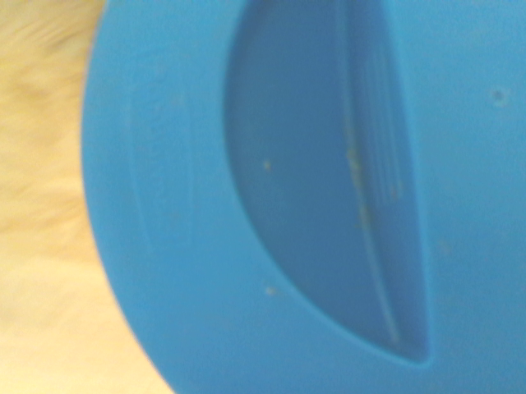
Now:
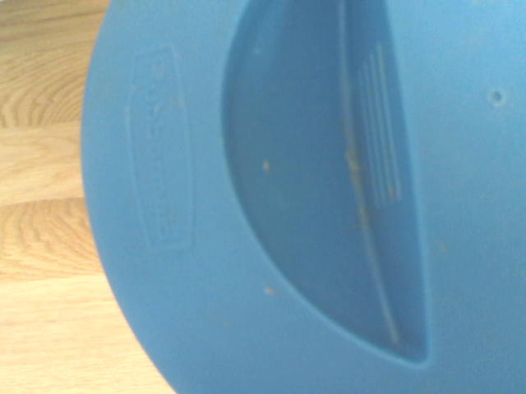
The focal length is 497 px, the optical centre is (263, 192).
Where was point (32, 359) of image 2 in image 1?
[92, 314]
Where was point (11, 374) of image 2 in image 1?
[72, 322]
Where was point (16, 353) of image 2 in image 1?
[81, 306]
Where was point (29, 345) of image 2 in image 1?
[93, 303]
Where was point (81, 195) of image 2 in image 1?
hidden
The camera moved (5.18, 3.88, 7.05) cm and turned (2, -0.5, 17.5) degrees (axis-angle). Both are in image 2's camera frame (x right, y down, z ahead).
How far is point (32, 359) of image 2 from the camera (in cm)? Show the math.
Match in image 1: (92, 314)
Lens distortion: small
Without the rotation = (92, 314) rotated by (-2, 0.5, -17.5) degrees = (142, 378)
Shift in x = 142 − 32 = 110 px
Pixels from centre = 142 − 263 = -121 px
Depth = (focal length × move right − pixels from centre × move ahead) ÷ shift = (497 × 5.18 − (-121) × 7.05) ÷ 110 = (2574.46 − (-853.05)) ÷ 110 = 3427.51 ÷ 110 = 31.2 cm
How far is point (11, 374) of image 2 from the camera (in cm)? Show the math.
Match in image 1: (72, 322)
Lens distortion: small
Without the rotation = (72, 322) rotated by (-2, 0.5, -17.5) degrees = (126, 392)
Shift in x = 126 − 11 = 115 px
Pixels from centre = 126 − 263 = -137 px
Depth = (focal length × move right − pixels from centre × move ahead) ÷ shift = (497 × 5.18 − (-137) × 7.05) ÷ 115 = (2574.46 − (-965.85)) ÷ 115 = 3540.31 ÷ 115 = 30.8 cm
